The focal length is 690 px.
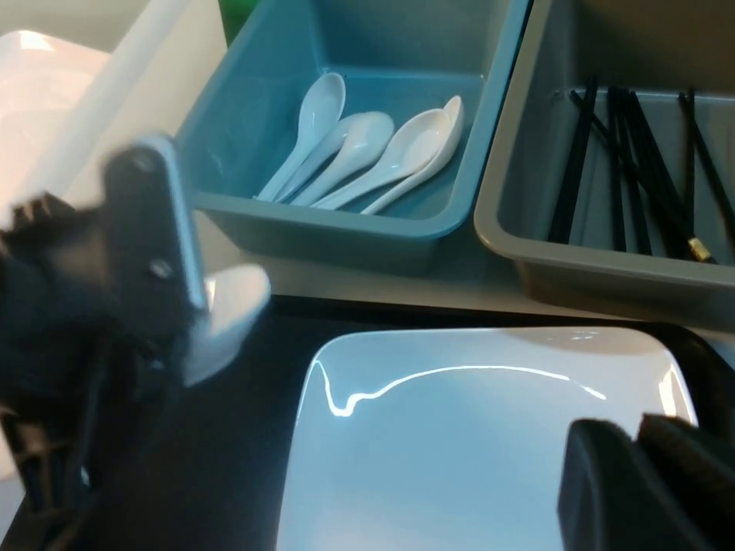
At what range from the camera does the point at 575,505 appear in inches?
3.58

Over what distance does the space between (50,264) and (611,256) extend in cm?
29.3

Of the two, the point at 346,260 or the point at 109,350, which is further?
the point at 346,260

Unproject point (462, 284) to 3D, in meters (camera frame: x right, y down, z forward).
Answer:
(0.070, 0.007, 0.510)

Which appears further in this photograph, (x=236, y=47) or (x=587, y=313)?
(x=236, y=47)

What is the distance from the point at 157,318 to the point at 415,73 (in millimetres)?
492

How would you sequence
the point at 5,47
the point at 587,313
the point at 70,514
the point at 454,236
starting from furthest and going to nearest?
the point at 5,47, the point at 454,236, the point at 587,313, the point at 70,514

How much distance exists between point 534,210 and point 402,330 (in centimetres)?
14.2

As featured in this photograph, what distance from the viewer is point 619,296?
443mm

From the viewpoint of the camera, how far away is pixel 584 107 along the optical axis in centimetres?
59.8

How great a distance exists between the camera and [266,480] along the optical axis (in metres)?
0.438

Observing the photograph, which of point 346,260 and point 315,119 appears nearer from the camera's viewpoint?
point 346,260

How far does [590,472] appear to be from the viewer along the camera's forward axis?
0.301 feet

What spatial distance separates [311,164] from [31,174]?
22.8cm

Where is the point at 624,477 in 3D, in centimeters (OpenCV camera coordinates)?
(3.4, 2.6, 9.0)

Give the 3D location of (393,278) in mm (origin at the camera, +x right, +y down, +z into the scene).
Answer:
(19, 2, 524)

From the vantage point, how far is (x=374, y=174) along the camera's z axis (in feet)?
1.907

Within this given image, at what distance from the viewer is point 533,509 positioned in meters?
0.396

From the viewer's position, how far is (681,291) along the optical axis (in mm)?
413

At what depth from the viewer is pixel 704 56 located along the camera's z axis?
1.880 ft

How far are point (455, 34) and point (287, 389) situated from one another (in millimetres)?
365

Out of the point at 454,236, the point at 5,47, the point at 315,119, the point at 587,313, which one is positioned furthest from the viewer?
the point at 5,47

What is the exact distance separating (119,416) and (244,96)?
364 mm
